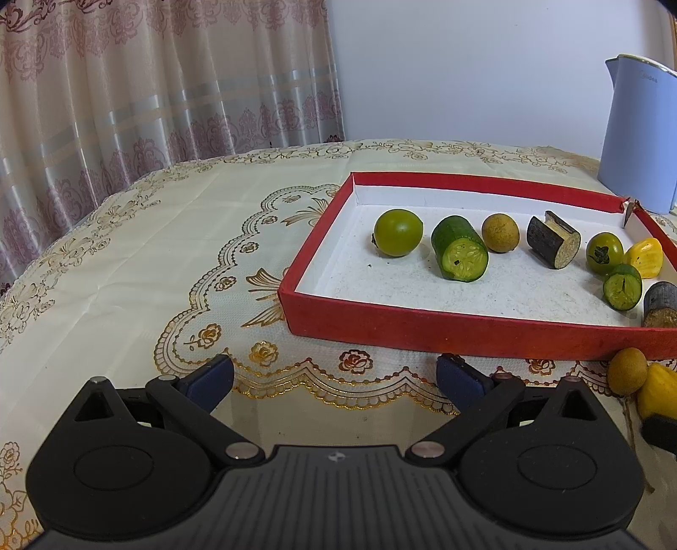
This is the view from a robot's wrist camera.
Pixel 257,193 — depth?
About 37.7 cm.
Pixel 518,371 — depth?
About 14.5 cm.
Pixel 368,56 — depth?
About 97.4 cm.
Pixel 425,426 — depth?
About 13.2 cm.
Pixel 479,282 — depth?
About 20.2 cm.
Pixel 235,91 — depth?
About 79.6 cm.
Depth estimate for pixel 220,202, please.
That's 37.1 cm.
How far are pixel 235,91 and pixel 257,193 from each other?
Roughly 65.8 cm in a straight line.
